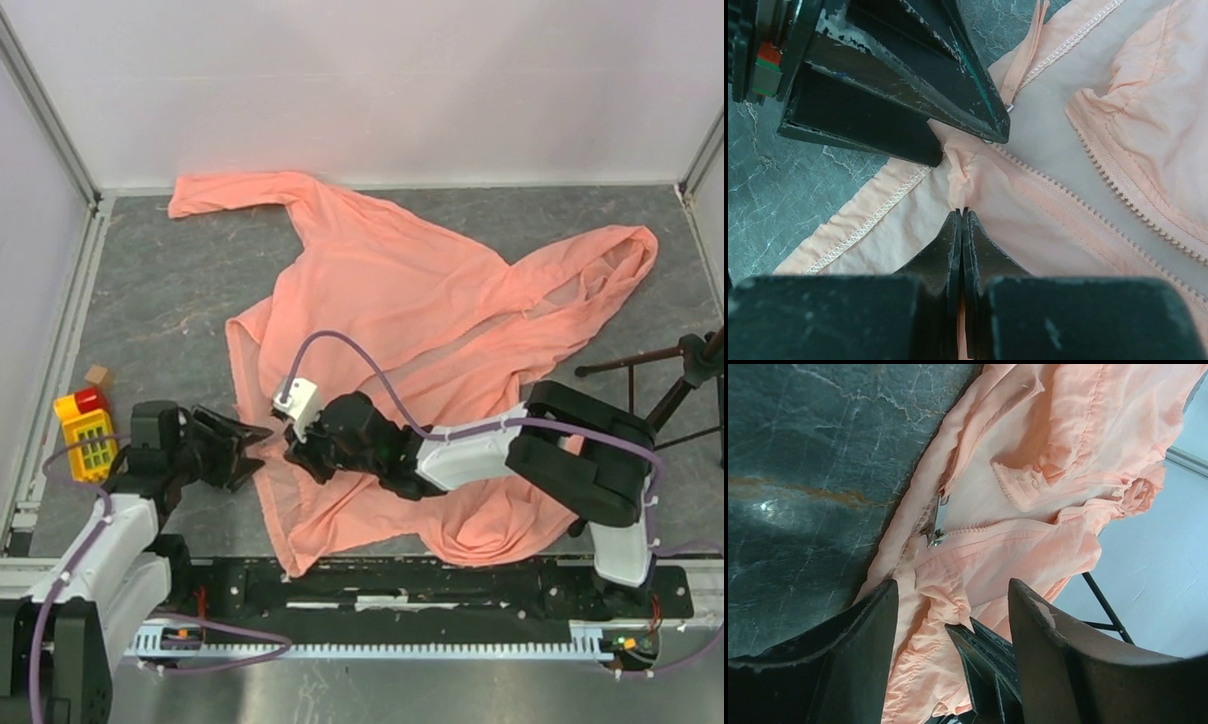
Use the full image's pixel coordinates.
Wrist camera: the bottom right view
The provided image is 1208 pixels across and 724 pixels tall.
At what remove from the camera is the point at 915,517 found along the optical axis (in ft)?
0.426

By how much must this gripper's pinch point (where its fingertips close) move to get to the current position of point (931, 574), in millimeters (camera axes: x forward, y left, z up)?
(11, 10, 4)

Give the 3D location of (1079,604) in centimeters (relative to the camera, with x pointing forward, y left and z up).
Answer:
(86.1, -29.3, -16.1)

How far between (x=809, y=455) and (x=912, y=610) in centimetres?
11.7

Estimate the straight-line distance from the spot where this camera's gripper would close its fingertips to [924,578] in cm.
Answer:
1.7

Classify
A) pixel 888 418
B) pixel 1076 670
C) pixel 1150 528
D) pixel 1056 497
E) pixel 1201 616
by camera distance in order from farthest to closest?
1. pixel 1150 528
2. pixel 1201 616
3. pixel 1056 497
4. pixel 888 418
5. pixel 1076 670

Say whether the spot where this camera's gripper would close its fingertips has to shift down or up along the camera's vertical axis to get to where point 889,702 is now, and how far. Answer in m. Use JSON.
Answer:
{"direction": "down", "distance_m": 0.082}

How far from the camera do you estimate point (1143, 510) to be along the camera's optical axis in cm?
72.0

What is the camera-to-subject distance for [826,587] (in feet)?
0.382

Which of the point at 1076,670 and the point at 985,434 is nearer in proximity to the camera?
the point at 1076,670

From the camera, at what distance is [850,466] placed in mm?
93

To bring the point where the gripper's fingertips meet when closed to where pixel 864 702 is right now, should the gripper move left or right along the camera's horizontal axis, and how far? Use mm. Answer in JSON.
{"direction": "left", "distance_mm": 22}

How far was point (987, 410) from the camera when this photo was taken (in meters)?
0.123

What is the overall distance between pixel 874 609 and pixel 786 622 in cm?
3.4

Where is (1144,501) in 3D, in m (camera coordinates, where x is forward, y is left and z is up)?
(0.724, -0.386, 0.091)

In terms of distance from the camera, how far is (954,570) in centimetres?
17.1

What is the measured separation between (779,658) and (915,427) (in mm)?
76

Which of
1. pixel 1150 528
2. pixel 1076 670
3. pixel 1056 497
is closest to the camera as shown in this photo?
pixel 1076 670

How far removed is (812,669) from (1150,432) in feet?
1.374

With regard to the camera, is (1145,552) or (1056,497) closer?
(1056,497)

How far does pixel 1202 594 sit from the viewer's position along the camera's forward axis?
2.636 feet

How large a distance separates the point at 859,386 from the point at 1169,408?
46.5 centimetres

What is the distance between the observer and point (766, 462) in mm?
73

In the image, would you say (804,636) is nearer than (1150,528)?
Yes

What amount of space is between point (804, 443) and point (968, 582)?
0.131 meters

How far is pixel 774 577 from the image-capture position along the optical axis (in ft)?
0.312

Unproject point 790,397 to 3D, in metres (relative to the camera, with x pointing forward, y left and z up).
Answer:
(0.069, 0.039, 0.032)
